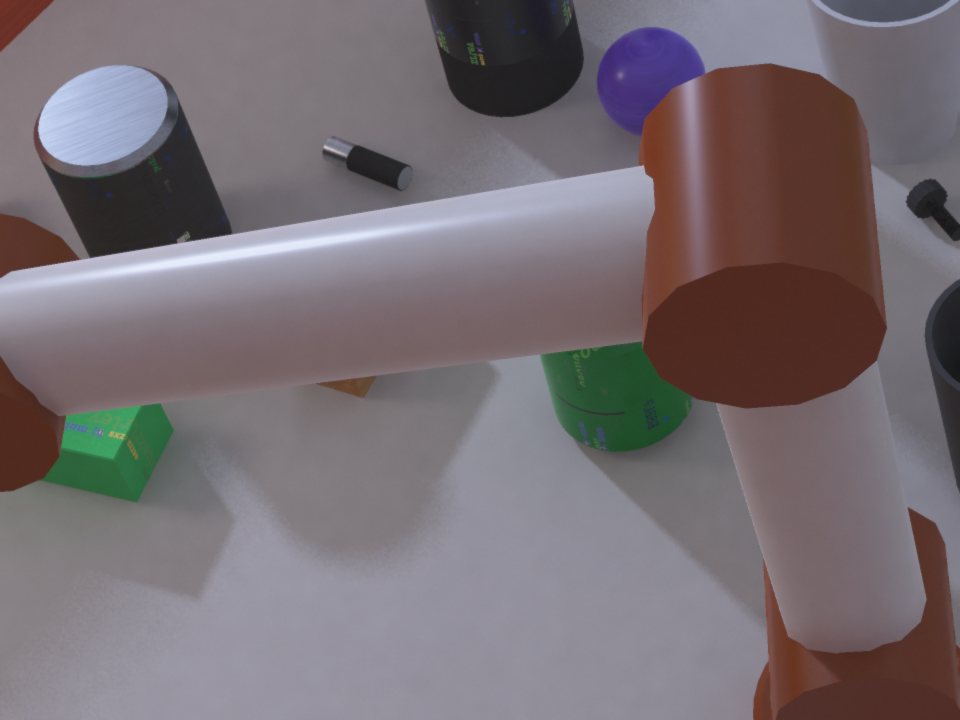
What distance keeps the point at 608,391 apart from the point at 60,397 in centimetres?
30.8

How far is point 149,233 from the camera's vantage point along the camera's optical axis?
1156mm

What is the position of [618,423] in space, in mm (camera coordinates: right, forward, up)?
(64, 1072, -29)

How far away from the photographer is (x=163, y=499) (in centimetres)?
113.0

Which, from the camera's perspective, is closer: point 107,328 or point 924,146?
point 107,328

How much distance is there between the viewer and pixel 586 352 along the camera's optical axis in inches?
40.65

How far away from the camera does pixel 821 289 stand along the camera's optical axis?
2.210ft

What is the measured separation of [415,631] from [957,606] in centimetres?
24.4

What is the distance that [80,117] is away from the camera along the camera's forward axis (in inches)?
44.88

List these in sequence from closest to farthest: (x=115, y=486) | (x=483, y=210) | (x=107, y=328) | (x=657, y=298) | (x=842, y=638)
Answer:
(x=657, y=298), (x=483, y=210), (x=107, y=328), (x=842, y=638), (x=115, y=486)

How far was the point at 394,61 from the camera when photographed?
1280 millimetres

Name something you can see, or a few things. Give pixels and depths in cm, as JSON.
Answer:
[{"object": "ball", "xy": [644, 73], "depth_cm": 116.9}, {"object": "bolt", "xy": [932, 205], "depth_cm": 113.5}]

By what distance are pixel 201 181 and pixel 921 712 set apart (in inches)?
18.84

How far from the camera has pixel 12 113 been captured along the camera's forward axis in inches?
51.58

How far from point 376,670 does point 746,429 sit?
34.1 centimetres

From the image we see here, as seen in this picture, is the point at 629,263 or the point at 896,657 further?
the point at 896,657

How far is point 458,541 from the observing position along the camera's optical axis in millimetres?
1084

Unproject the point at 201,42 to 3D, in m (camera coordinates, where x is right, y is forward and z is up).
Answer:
(-0.159, 1.316, 0.181)
